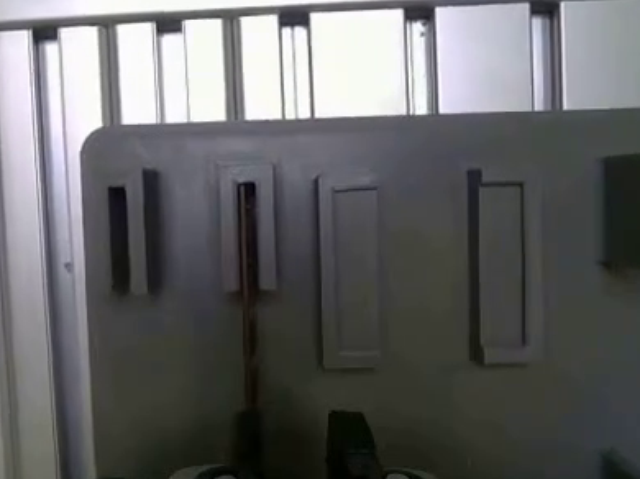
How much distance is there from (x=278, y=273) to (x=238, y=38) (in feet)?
0.247

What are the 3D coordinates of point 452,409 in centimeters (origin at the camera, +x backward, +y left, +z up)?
(-20.7, -4.0, -5.3)

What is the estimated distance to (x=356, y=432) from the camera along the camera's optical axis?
0.148m

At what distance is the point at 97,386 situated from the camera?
0.644ft

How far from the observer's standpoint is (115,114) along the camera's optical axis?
0.659ft

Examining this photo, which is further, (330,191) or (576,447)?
(576,447)

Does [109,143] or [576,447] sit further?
[576,447]

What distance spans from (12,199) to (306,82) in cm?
10.2

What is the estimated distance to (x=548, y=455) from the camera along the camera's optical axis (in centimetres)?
21.1

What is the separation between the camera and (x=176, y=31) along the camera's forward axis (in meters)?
0.203

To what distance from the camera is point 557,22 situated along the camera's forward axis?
0.213 m

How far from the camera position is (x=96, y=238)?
0.189 meters

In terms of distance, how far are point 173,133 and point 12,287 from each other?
7.3 centimetres

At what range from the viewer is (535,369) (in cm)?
20.9

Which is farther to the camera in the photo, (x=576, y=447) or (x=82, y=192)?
(x=576, y=447)

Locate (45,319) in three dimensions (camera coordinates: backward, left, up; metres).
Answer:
(-0.202, 0.089, -0.026)

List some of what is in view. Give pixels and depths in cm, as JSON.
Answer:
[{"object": "grey holder", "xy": [416, 261], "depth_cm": 20.3}]

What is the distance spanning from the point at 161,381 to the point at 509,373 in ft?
0.354
